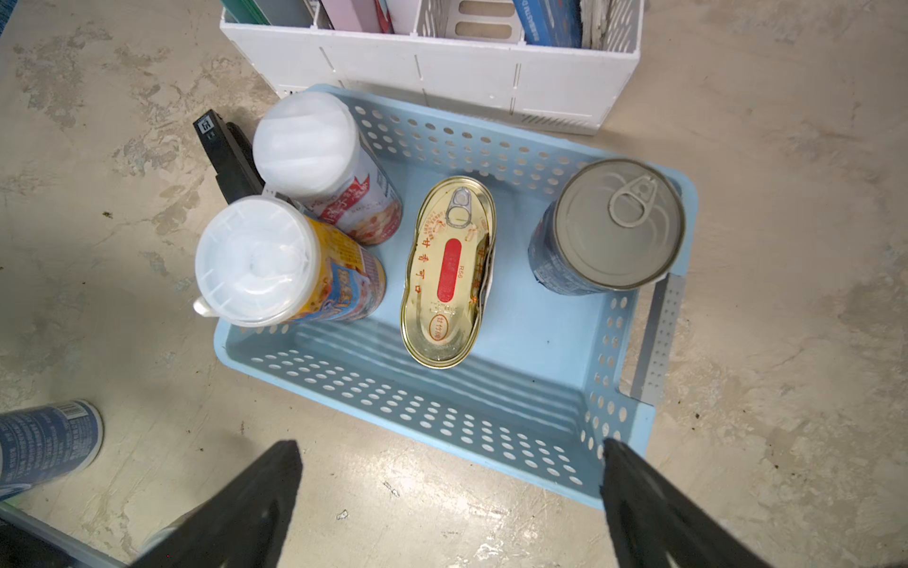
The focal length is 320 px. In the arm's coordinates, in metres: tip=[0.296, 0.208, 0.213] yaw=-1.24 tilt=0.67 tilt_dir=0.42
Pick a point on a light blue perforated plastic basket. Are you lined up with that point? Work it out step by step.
Light blue perforated plastic basket: at (491, 422)
Spot straight below the gripper: (466, 387)
Offset right in the image ≈ 0.022 m
Offset up in the image ≈ -0.025 m
Image right, in the arm's axes = (cos(yaw), sin(yaw)) = (cos(-1.24), sin(-1.24)) = (0.325, -0.946)
Image up, in the arm's axes = (-sin(yaw), cos(yaw)) = (0.946, 0.325)
Move = offset right × image right + offset up × image up = 0.022 × (0.325, -0.946) + (-0.025) × (0.946, 0.325) = (-0.017, -0.029) m
Goal = tip + move = (0.296, 0.208) + (-0.017, -0.029) = (0.279, 0.179) m
Length of the move = √((-0.017)² + (-0.029)²) = 0.034 m
Lined up (within 0.02 m)? 0.034 ≥ 0.02, so no
